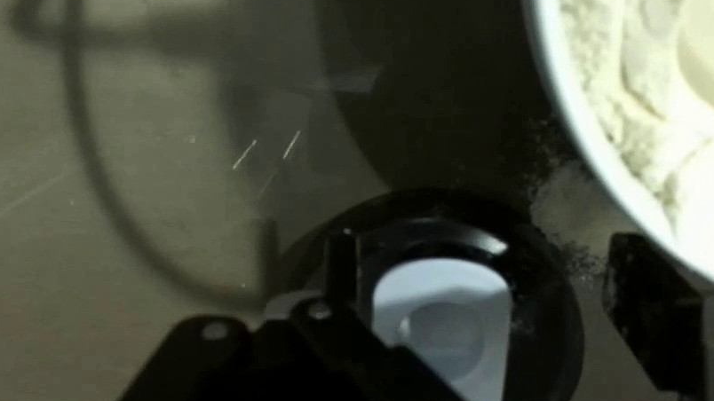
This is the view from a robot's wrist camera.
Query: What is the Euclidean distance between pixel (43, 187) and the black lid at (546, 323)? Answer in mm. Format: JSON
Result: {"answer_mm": 163}
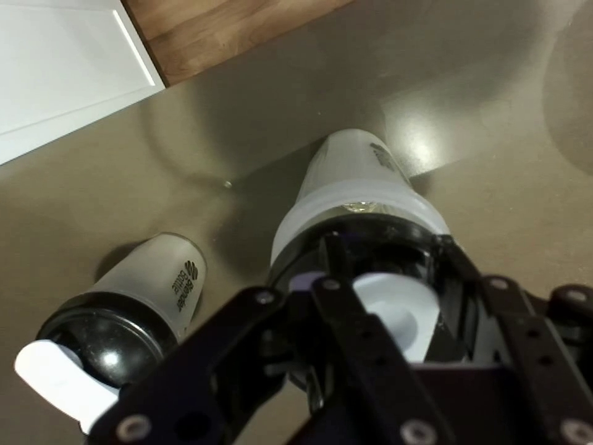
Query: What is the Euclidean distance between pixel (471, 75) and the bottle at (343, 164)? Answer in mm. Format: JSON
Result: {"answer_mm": 163}
